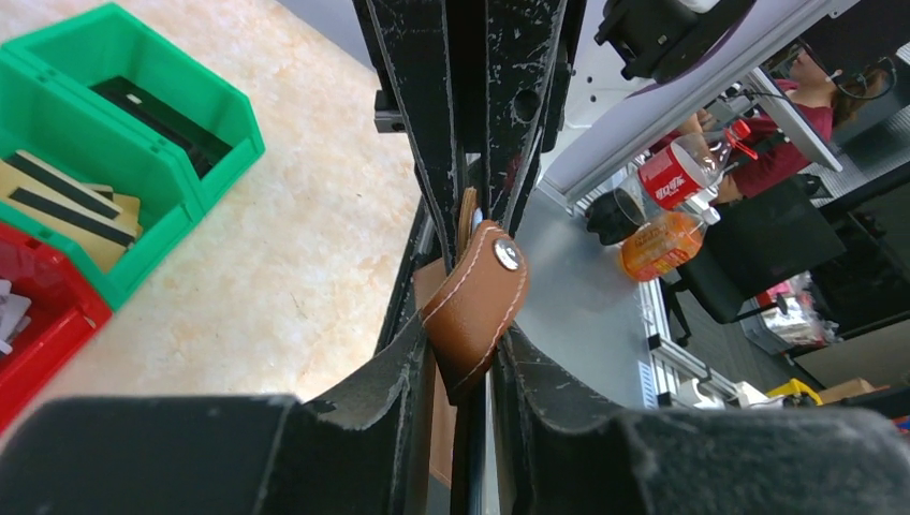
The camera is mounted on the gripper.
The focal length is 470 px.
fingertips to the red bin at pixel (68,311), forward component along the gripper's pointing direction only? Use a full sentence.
Counting only the direction the gripper points, the red bin at pixel (68,311) is ahead of the jaw tips by 9.8 cm.
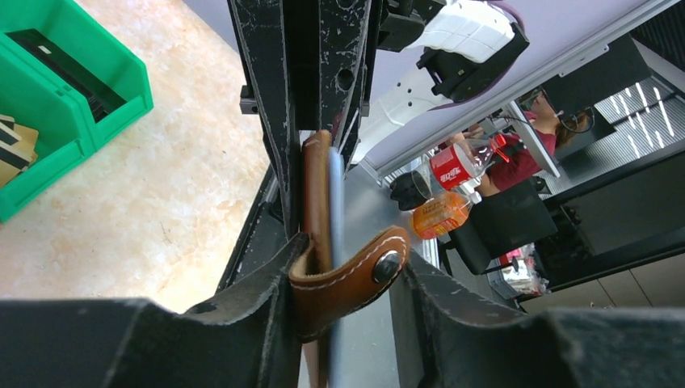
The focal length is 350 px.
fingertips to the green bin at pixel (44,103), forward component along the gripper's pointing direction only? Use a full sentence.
Counting only the direction the gripper points, the green bin at pixel (44,103) is ahead of the jaw tips by 22.1 cm.
